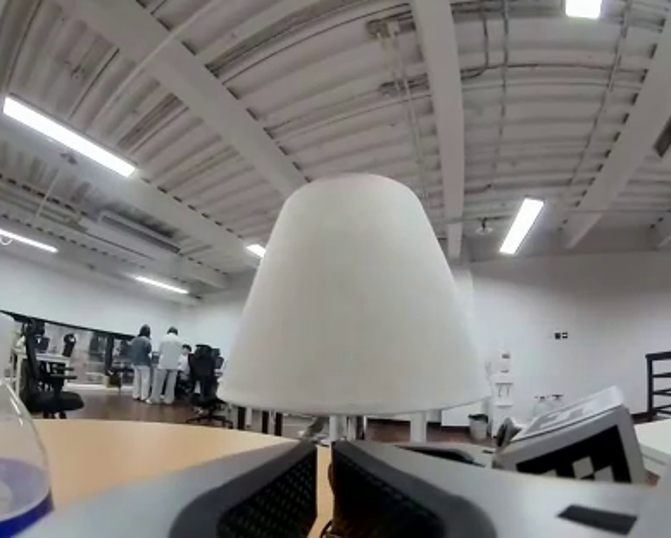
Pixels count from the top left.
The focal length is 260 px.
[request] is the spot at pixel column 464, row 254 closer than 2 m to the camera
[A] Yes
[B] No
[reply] [B] No
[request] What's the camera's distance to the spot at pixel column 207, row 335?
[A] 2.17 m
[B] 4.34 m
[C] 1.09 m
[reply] [B] 4.34 m
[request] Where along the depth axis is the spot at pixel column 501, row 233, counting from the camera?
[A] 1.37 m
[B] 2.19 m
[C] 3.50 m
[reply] [C] 3.50 m
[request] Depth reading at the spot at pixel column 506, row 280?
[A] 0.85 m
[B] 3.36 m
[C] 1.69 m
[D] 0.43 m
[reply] [B] 3.36 m
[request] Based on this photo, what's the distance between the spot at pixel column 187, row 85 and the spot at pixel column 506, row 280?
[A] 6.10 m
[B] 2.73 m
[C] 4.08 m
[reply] [C] 4.08 m
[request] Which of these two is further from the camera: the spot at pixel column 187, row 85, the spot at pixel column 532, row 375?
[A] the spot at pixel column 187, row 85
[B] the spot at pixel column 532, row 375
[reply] [B] the spot at pixel column 532, row 375
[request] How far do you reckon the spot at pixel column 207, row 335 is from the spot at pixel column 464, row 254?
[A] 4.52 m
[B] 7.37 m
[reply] [A] 4.52 m
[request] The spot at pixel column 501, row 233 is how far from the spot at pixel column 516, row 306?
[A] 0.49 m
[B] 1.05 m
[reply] [B] 1.05 m
